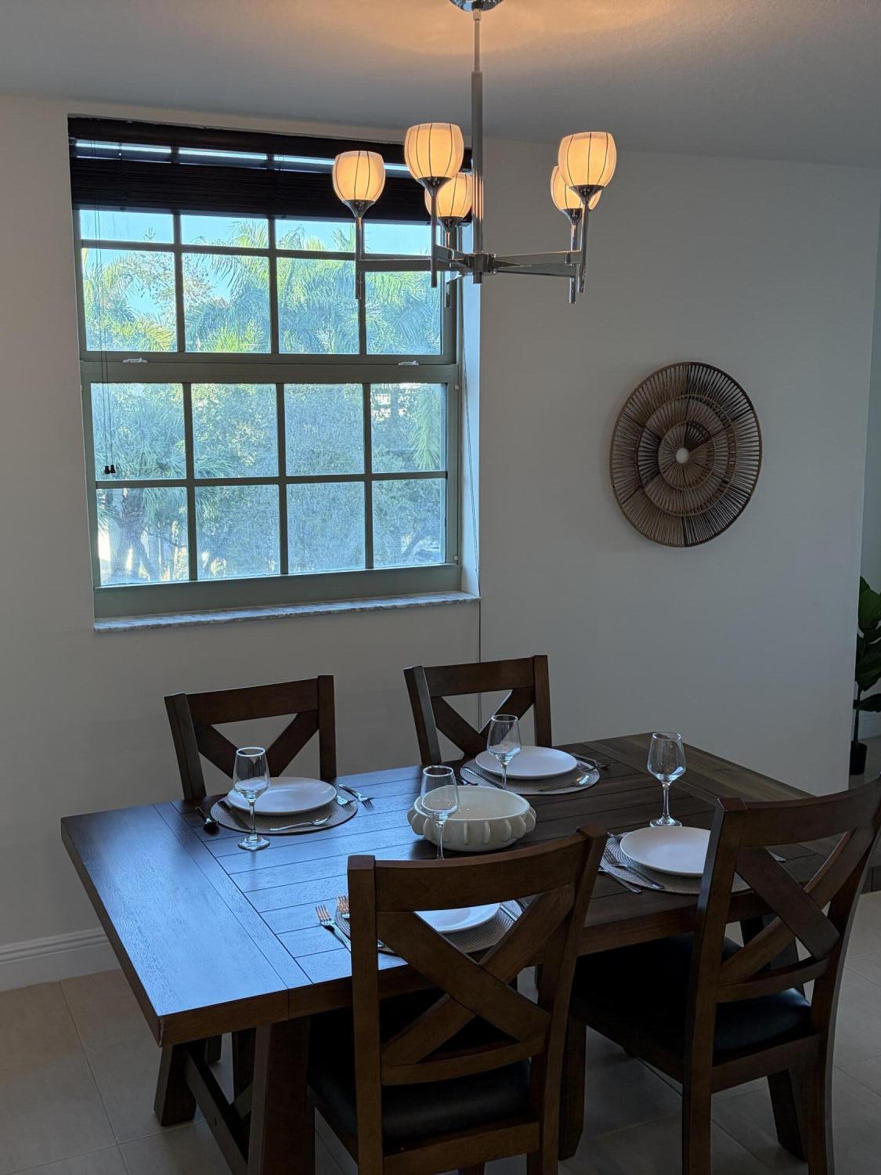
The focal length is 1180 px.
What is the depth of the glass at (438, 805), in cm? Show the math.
Edge pixels: (439, 764), (439, 857)
Actual size ≈ 20.5 cm
Apparent size = 857 - 764 = 93 px
Depth = focal length * actual size / apparent size = 1180 * 20.5 / 93 = 260.1 cm
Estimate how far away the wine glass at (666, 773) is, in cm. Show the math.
Edge pixels: (666, 731), (666, 826)
Actual size ≈ 23.0 cm
Apparent size = 826 - 731 = 95 px
Depth = focal length * actual size / apparent size = 1180 * 23.0 / 95 = 285.7 cm
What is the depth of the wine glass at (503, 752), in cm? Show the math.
Edge pixels: (503, 713), (503, 788)
Actual size ≈ 19.1 cm
Apparent size = 788 - 713 = 75 px
Depth = focal length * actual size / apparent size = 1180 * 19.1 / 75 = 300.5 cm
